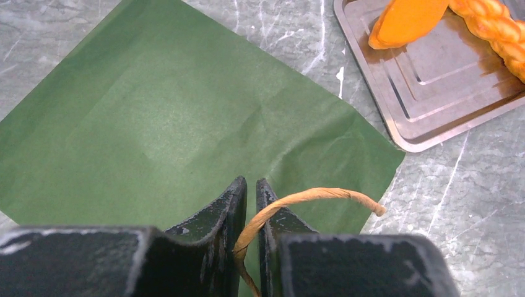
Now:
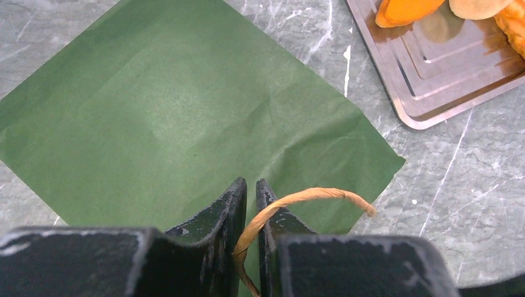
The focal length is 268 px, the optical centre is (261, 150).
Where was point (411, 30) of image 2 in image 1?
[405, 51]
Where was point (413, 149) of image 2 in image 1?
[408, 172]
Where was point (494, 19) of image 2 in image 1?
[488, 43]
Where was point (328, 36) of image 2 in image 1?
[321, 57]
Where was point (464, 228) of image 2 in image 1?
[462, 255]
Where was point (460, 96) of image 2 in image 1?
[455, 118]
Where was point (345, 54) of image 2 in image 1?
[338, 75]
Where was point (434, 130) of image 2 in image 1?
[430, 153]
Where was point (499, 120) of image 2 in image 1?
[497, 143]
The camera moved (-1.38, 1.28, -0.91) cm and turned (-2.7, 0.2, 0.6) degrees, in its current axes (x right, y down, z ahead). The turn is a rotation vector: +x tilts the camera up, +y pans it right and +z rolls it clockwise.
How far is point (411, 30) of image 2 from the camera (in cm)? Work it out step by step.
Match in image 1: (405, 51)
Lens distortion: small
With the camera's turn undone = (405, 51) rotated by (2.7, -0.2, -0.6) degrees = (405, 35)
Parallax in x = 405 - 411 = -6 px, too small to triangulate
Depth by eye ≈ 39.9 cm
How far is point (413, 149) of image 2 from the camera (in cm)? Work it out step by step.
Match in image 1: (408, 172)
Lens distortion: small
With the camera's turn undone = (408, 172) rotated by (2.7, -0.2, -0.6) degrees = (407, 158)
Parallax in y = 158 - 149 = 9 px, too small to triangulate
Depth by eye ≈ 37.9 cm
